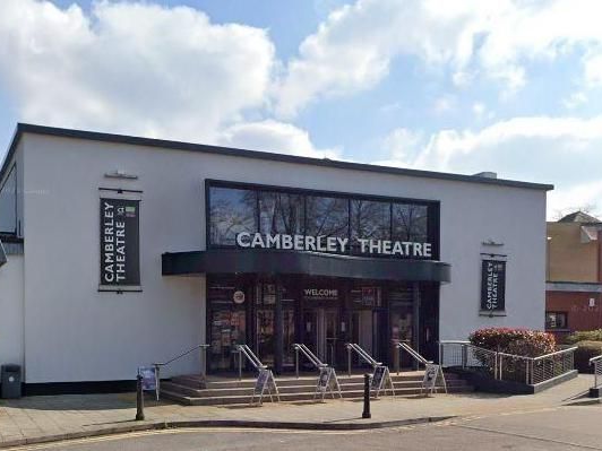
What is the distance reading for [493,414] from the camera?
53.1 ft

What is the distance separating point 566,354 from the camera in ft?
73.6

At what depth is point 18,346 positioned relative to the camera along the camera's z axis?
18032 mm

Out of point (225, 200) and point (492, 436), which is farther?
point (225, 200)

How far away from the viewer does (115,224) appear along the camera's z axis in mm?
19237

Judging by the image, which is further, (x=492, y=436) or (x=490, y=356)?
(x=490, y=356)

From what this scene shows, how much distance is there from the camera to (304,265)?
19.2m

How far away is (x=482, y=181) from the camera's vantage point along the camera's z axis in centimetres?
2562

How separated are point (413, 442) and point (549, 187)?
1703 centimetres

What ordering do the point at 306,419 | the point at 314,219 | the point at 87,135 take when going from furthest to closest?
the point at 314,219, the point at 87,135, the point at 306,419

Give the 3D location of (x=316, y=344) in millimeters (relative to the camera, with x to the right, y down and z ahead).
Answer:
(458, 3577, 22251)

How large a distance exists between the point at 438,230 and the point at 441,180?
5.50 ft

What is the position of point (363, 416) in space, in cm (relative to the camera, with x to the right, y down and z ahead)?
(126, 384, 1486)

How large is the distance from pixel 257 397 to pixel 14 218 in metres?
8.75

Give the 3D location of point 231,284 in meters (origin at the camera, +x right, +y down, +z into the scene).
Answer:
(-1.98, 1.67, 20.98)

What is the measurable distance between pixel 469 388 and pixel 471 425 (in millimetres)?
6523

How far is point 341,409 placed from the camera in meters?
16.2

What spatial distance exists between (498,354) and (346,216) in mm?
6046

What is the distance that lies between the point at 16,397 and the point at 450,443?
10.5m

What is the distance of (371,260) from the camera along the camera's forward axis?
21.2 metres

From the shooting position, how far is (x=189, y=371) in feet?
65.8

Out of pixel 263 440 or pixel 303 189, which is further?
pixel 303 189

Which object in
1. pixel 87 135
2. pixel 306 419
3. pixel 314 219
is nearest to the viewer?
pixel 306 419
